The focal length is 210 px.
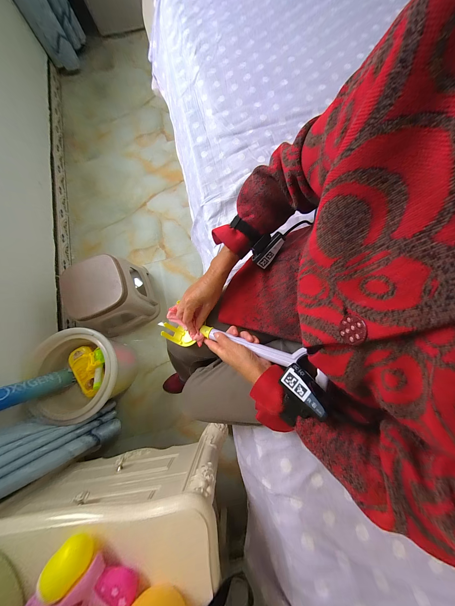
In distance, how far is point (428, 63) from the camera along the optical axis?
0.383 feet

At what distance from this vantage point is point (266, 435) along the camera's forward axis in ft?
1.416

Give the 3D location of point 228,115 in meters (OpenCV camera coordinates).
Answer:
(0.002, -0.548, 0.593)

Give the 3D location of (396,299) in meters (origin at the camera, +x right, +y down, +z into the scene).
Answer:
(0.133, -0.003, 0.165)

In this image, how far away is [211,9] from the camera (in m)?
0.644

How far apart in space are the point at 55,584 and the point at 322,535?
398mm

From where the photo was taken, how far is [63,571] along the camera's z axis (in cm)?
28.1

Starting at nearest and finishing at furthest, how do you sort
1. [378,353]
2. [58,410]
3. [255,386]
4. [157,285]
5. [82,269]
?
[378,353]
[255,386]
[58,410]
[82,269]
[157,285]

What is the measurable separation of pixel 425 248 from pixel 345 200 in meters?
0.067

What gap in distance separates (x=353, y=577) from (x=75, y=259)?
1396mm

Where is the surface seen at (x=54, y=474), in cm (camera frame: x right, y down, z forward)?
(-48.3, 47.5, 58.7)

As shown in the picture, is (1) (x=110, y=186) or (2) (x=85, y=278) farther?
(1) (x=110, y=186)

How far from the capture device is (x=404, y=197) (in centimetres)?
15.1

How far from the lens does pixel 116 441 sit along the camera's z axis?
0.881 meters

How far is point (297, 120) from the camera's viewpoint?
577mm

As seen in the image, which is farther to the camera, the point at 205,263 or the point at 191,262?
the point at 191,262

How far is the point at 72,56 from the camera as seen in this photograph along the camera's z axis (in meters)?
1.193

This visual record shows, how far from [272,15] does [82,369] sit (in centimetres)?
135.6

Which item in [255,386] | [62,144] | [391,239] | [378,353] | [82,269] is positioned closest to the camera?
[391,239]

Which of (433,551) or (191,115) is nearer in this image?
(433,551)

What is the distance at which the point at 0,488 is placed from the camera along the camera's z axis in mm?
450

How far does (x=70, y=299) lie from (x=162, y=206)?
2.141 ft

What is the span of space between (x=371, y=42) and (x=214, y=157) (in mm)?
641
